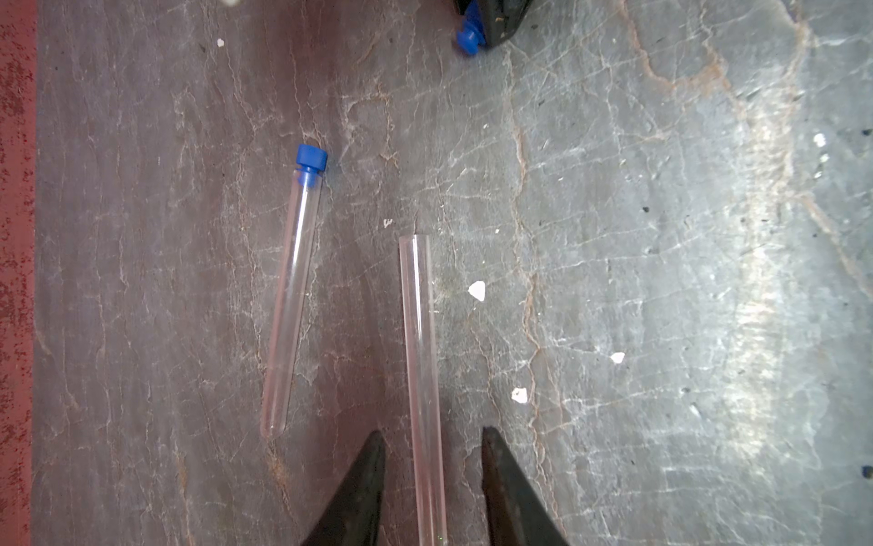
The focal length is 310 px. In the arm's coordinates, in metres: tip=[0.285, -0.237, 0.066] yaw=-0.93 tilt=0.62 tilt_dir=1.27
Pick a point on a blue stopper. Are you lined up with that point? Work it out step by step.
Blue stopper: pixel (310, 156)
Spot straight below the gripper: (480, 384)
Error right in the image ≈ -0.093 m
Error up in the image ≈ 0.112 m
Image right, in the arm's axes = (cos(yaw), sin(yaw)) = (cos(-0.93), sin(-0.93)) = (0.598, -0.802)
Image up, in the arm's axes = (-sin(yaw), cos(yaw)) = (0.802, 0.598)
Move = error right · image right + error up · image up = -0.093 · (0.598, -0.802) + 0.112 · (0.802, 0.598) = (0.034, 0.142) m
Target = tip + move = (0.285, -0.237) + (0.034, 0.142) = (0.319, -0.095) m
Length of the move = √(0.034² + 0.142²) = 0.146 m
Lined up (within 0.02 m)? 0.146 ≥ 0.02, so no
